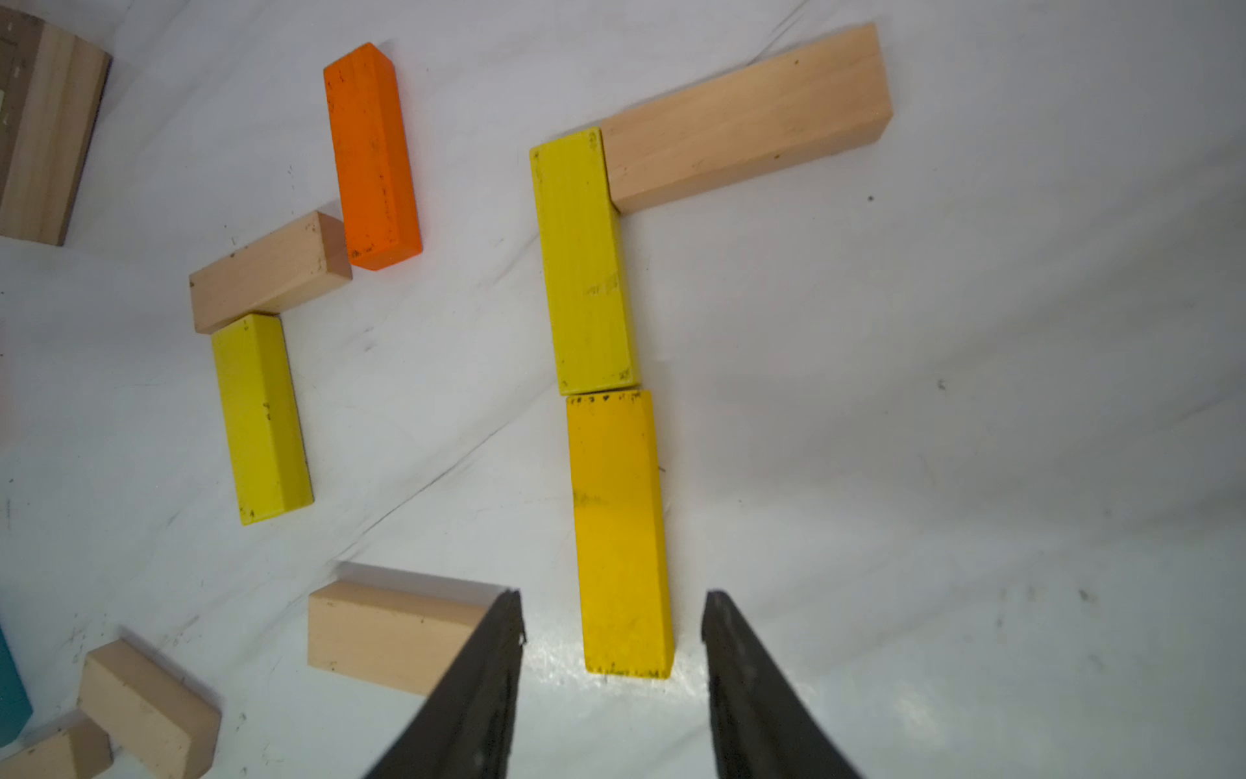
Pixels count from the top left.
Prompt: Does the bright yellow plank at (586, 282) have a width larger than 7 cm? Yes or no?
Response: No

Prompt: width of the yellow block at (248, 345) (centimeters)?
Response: 3.3 cm wide.

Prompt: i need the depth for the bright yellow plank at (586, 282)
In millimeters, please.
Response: Depth: 155 mm.

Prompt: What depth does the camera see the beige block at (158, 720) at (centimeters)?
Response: Estimated at 21.2 cm.

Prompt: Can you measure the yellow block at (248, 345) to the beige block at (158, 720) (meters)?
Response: Around 0.179 m.

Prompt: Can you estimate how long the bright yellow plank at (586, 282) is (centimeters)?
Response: About 8.8 cm, I think.

